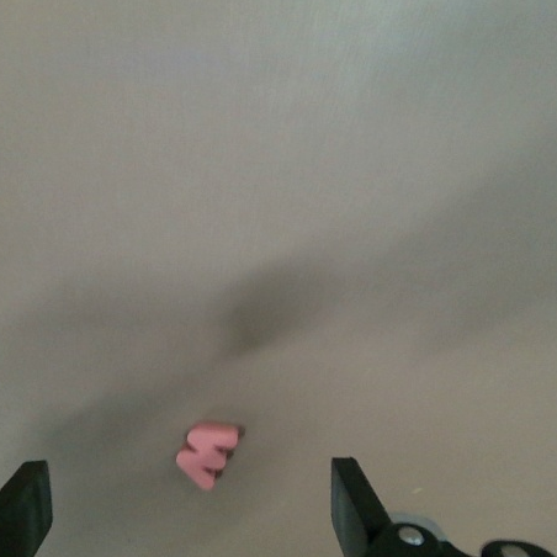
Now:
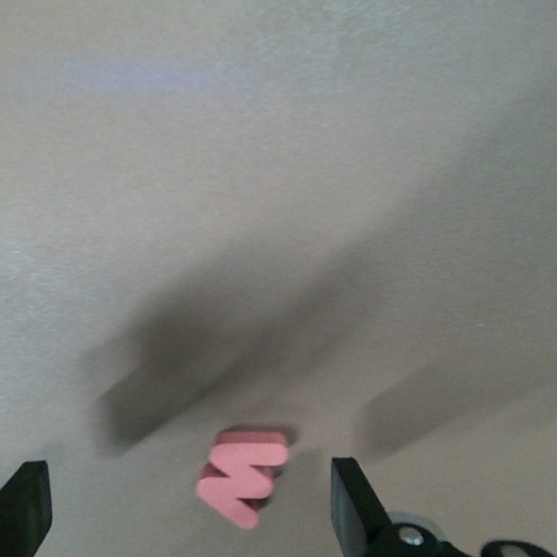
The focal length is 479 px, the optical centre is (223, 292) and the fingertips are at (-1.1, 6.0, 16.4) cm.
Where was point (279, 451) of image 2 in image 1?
[234, 438]
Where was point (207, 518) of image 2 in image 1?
[181, 480]
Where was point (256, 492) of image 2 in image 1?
[216, 464]
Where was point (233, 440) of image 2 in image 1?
[204, 427]
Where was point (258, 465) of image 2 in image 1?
[219, 446]
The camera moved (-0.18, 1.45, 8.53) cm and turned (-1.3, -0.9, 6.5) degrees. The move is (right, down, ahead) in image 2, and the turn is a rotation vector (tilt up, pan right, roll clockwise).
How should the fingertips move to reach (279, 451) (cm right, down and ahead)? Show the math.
Same point in image 1: (234, 438)
Lens distortion: small
Corrected for the turn = (234, 438) rotated by (1.3, 0.9, -6.5) degrees = (257, 424)
Disparity in y = 424 - 451 = -27 px
Pixels from centre = 424 - 292 = 132 px
Depth = (focal length * move down - pixels from centre * move ahead) / disparity = (479 * 1.45 - 132 * 8.53) / (-27) = (694.55 - 1125.96) / (-27) = -431.41 / (-27) = 16.0 cm
Right of the camera = (x - centre x) * depth / focal length = (279 - 223) * 16.0 / 479 = 1.9 cm
Down from the camera = (y - centre y) * depth / focal length = (451 - 292) * 16.0 / 479 = 5.3 cm
From the fingertips = (right, down, depth) - fingertips = (1.9, 5.3, 16.0) - (-1.1, 6.0, 16.4) = (3.0, -0.7, -0.4) cm
If I closed now, would that point be between the fingertips? maybe
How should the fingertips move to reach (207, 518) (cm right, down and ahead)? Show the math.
Same point in image 1: (181, 480)
Lens distortion: small
Corrected for the turn = (181, 480) rotated by (1.3, 0.9, -6.5) degrees = (210, 470)
Disparity in y = 470 - 518 = -48 px
Pixels from centre = 470 - 292 = 178 px
Depth = (focal length * move down - pixels from centre * move ahead) / disparity = (479 * 1.45 - 178 * 8.53) / (-48) = (694.55 - 1518.34) / (-48) = -823.79 / (-48) = 17.2 cm
Right of the camera = (x - centre x) * depth / focal length = (207 - 223) * 17.2 / 479 = -0.6 cm
Down from the camera = (y - centre y) * depth / focal length = (518 - 292) * 17.2 / 479 = 8.1 cm
From the fingertips = (right, down, depth) - fingertips = (-0.6, 8.1, 17.2) - (-1.1, 6.0, 16.4) = (0.5, 2.1, 0.8) cm
If I closed now, would that point be between the fingertips? no
